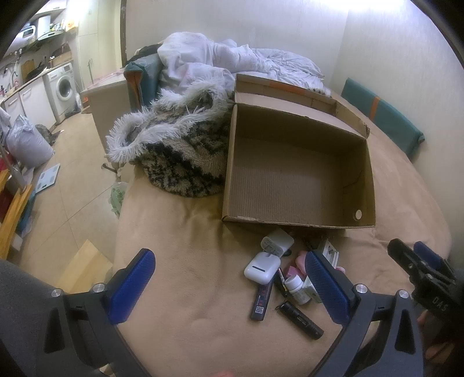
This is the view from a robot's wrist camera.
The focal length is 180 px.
### Report the depth value at the dark flat stick.
9 inches

### From this vantage point, how far off is the white earbud case?
10 inches

### The black flashlight or the fur-trimmed patterned coat: which one is nearer the camera?
the black flashlight

